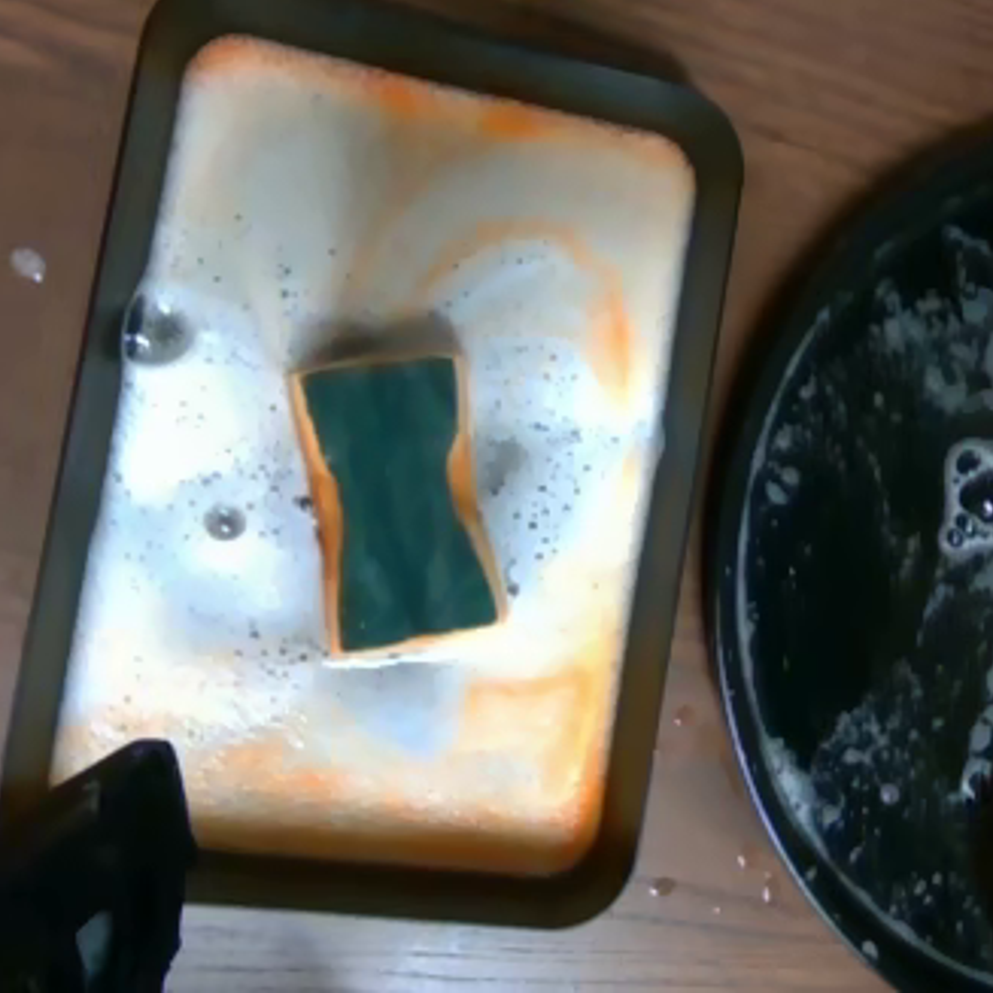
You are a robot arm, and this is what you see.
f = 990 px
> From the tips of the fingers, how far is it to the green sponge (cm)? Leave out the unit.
21.6
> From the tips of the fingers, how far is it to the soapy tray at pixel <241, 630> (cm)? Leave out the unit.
24.4
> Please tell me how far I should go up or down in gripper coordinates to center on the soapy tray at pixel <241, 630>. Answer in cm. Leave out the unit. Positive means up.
-11.7
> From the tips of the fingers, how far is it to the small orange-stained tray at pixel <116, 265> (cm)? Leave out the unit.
27.0
